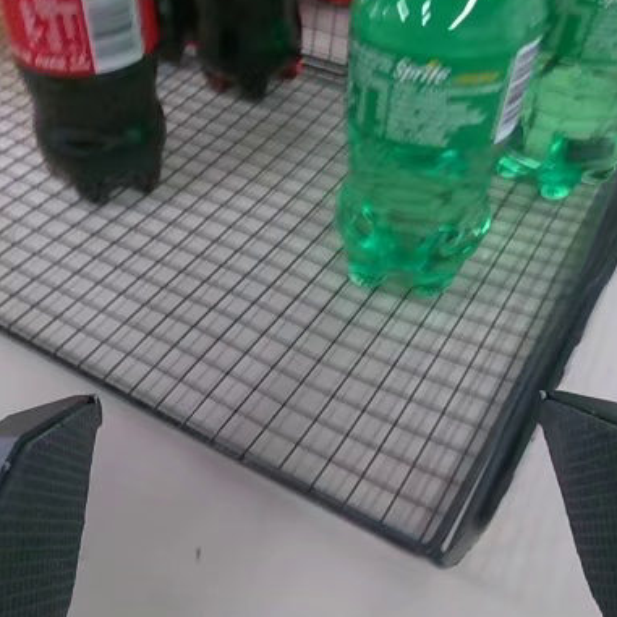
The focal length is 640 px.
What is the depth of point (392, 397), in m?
0.234
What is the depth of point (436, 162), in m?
0.220
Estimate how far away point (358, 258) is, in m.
0.260
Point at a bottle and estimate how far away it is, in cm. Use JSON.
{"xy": [441, 57], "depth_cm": 19.2}
